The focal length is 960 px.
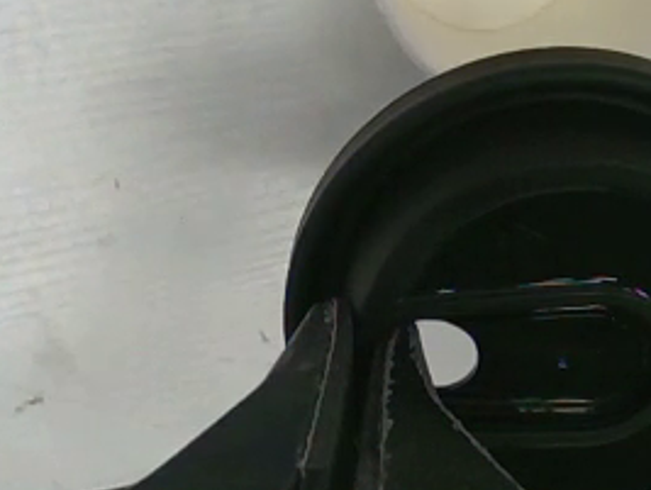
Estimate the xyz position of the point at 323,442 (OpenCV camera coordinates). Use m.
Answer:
(0.000, 0.019, 0.093)

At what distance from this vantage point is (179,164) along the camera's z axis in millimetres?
289

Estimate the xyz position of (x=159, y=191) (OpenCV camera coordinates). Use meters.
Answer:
(-0.049, -0.016, 0.291)

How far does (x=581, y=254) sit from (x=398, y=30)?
0.263 feet

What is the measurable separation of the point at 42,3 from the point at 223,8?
50mm

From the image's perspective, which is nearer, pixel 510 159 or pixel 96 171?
pixel 510 159

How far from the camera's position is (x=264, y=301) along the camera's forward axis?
0.997ft

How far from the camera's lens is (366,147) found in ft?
0.470

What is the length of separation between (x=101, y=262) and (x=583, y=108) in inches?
7.55

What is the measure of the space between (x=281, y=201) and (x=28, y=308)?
0.275ft

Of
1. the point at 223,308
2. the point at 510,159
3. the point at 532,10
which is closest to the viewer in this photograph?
the point at 510,159

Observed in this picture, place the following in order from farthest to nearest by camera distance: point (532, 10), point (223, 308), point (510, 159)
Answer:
1. point (223, 308)
2. point (532, 10)
3. point (510, 159)

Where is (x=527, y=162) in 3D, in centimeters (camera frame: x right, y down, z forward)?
(2.8, -1.2, 13.3)

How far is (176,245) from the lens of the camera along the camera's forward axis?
0.296 metres

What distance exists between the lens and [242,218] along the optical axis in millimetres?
295

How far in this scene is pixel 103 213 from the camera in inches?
11.49

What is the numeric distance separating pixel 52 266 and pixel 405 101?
0.182 metres

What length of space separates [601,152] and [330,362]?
4.9 centimetres

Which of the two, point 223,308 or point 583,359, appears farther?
point 223,308

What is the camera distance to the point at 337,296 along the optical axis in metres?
0.147

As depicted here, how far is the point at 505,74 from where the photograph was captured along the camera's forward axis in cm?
13.7

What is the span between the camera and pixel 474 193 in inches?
5.25

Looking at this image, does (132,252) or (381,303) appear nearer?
(381,303)
